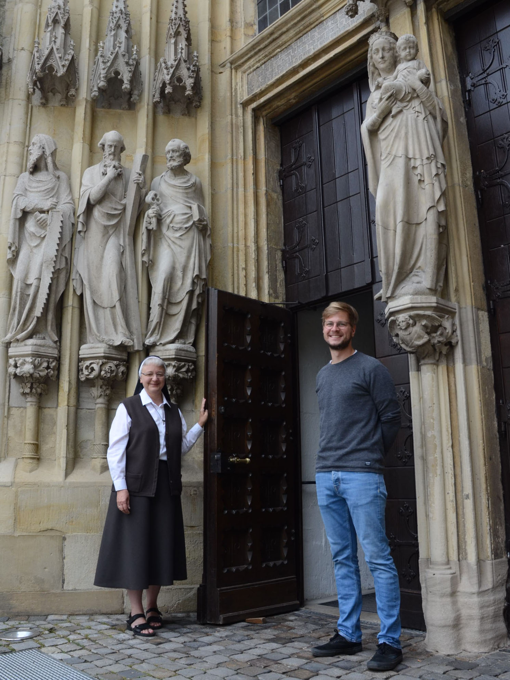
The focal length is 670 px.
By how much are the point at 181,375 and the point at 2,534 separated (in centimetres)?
184

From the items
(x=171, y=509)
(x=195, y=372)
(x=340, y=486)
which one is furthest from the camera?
(x=195, y=372)

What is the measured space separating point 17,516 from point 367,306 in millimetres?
4075

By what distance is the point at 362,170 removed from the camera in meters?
5.47

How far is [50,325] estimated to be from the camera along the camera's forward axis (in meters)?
5.45

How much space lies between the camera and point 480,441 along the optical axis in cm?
406

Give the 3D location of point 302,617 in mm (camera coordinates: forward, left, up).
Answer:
(4891, -347, -2038)

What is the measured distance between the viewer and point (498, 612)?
3.86 meters

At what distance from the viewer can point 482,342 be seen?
4.27m

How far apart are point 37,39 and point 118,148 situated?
133 cm

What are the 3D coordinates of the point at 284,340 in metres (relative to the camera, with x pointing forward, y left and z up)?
(5.66, -0.25, 0.00)

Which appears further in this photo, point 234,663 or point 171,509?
point 171,509

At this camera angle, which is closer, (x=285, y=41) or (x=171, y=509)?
(x=171, y=509)

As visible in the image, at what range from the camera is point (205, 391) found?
16.4ft

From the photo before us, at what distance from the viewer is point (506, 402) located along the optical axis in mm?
4211

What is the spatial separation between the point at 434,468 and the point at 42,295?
332cm

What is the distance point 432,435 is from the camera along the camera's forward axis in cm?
405

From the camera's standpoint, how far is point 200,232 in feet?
19.0

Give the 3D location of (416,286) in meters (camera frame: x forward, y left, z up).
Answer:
(4.13, -1.00, 0.33)

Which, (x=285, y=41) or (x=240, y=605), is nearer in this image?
(x=240, y=605)

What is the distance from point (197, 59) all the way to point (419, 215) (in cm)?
335

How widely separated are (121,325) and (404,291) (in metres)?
2.45

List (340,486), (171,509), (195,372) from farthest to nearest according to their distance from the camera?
1. (195,372)
2. (171,509)
3. (340,486)
